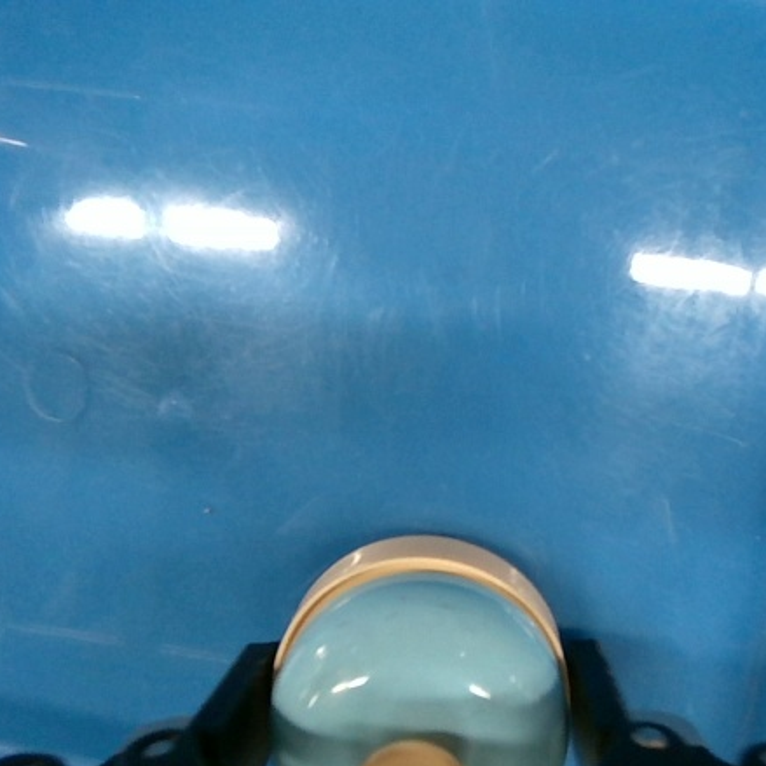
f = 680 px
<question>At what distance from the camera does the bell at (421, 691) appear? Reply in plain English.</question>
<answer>Approximately 4.7 in.</answer>
